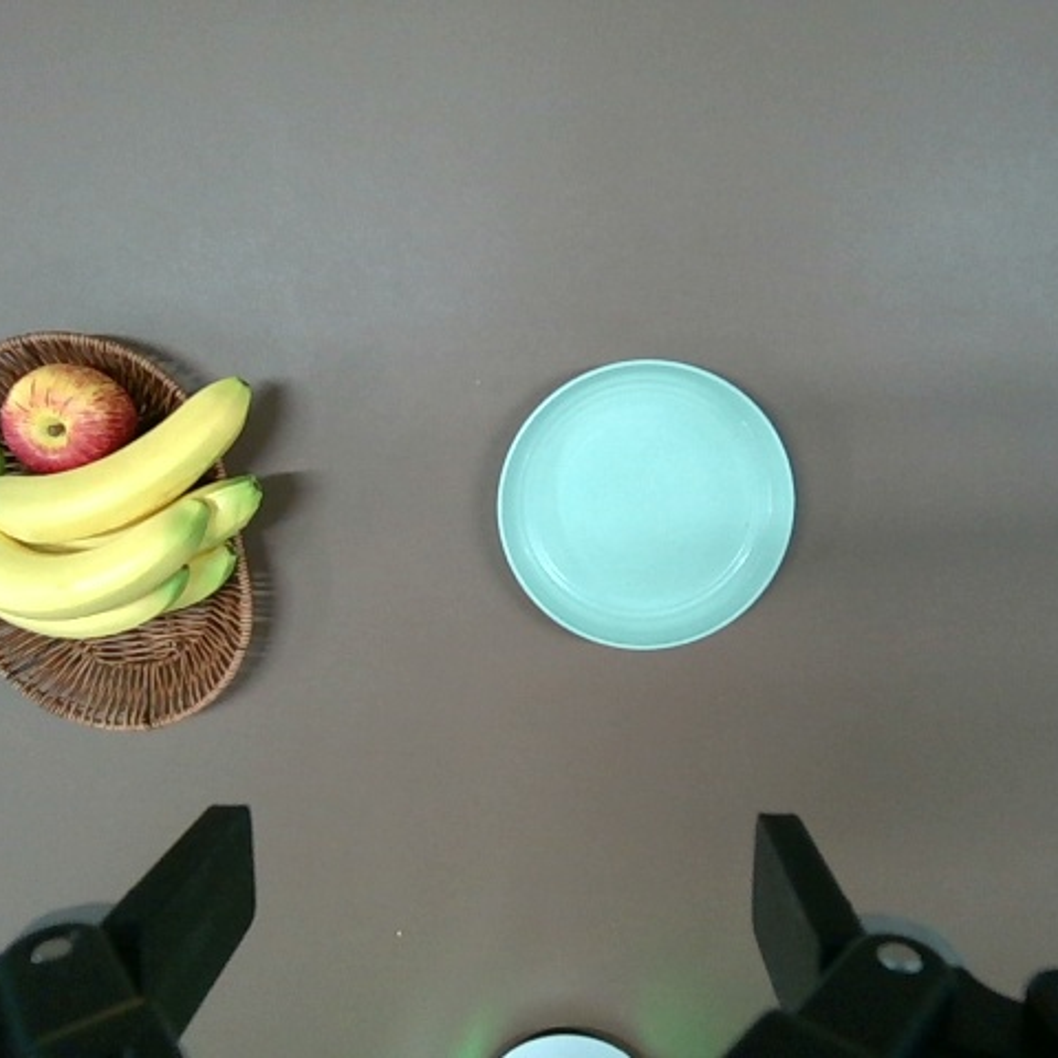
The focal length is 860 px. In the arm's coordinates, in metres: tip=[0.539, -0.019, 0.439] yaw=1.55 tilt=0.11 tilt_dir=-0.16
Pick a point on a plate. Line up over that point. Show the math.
Plate: at (646, 490)
Going straight down, the gripper lands at: (552, 501)
Gap right in the image ~ 0.066 m
Gap up in the image ~ 0.006 m
Image right, in the arm's axes = (cos(yaw), sin(yaw)) = (cos(1.55), sin(1.55)) = (0.021, 1.000)
Image up, in the arm's axes = (-sin(yaw), cos(yaw)) = (-1.000, 0.021)
Move = gap right * image right + gap up * image up = 0.066 * (0.021, 1.000) + 0.006 * (-1.000, 0.021) = (-0.005, 0.066) m
Target = tip + move = (0.539, -0.019) + (-0.005, 0.066) = (0.534, 0.047) m
Distance to move = sqrt((-0.005)**2 + 0.066**2) = 0.066 m
Lined up before moving (within 0.02 m)? 0.066 >= 0.02, so no
